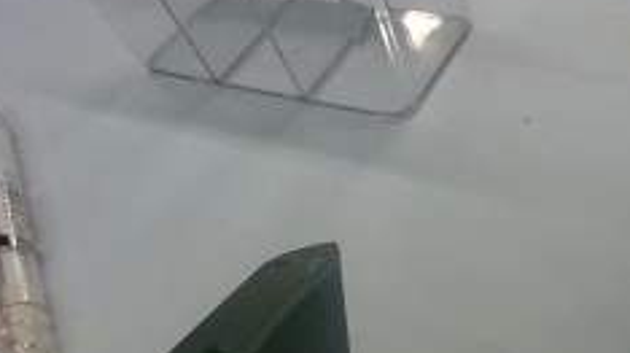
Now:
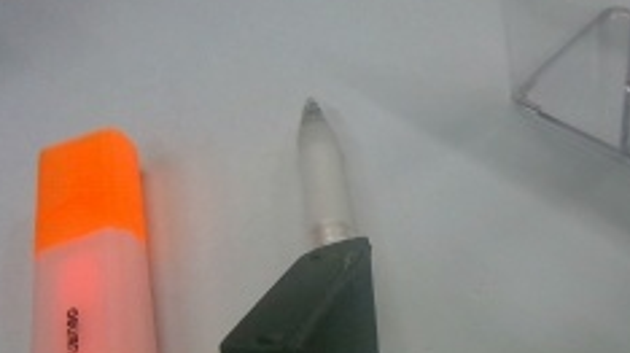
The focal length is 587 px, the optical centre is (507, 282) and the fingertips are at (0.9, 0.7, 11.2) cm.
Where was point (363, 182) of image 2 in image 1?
[30, 149]
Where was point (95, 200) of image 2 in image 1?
out of view
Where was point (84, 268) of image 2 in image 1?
out of view
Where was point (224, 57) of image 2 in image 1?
out of view
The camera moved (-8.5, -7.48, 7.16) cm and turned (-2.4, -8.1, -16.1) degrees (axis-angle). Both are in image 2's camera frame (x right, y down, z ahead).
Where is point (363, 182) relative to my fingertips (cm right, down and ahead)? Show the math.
In image 1: (30, 149)
Lens distortion: small
Corrected for the turn = (30, 149) rotated by (2.4, 8.1, 16.1) degrees = (200, 30)
Disparity in x = 200 - 363 = -163 px
Pixels from centre = 200 - 507 = -307 px
Depth = (focal length * move right - pixels from centre * move ahead) / disparity = (587 * (-8.5) - (-307) * 7.16) / (-163) = (-4989.5 - (-2198.12)) / (-163) = -2791.38 / (-163) = 17.1 cm
Right of the camera = (x - centre x) * depth / focal length = (363 - 507) * 17.1 / 587 = -4.2 cm
Down from the camera = (y - centre y) * depth / focal length = (182 - 282) * 17.1 / 587 = -2.9 cm
From the fingertips = (right, down, depth) - fingertips = (-4.2, -2.9, 17.1) - (0.9, 0.7, 11.2) = (-5.1, -3.6, 5.9) cm
Between the fingers? no
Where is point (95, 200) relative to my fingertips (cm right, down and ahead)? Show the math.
In image 1: out of view, so can't triangulate
Depth by eye: about 15.0 cm
Right of the camera = (x - centre x) * depth / focal length = (95 - 507) * 15.0 / 587 = -10.5 cm
Down from the camera = (y - centre y) * depth / focal length = (200 - 282) * 15.0 / 587 = -2.1 cm
From the fingertips = (right, down, depth) - fingertips = (-10.5, -2.1, 15.0) - (0.9, 0.7, 11.2) = (-11.4, -2.8, 3.8) cm
Between the fingers? no
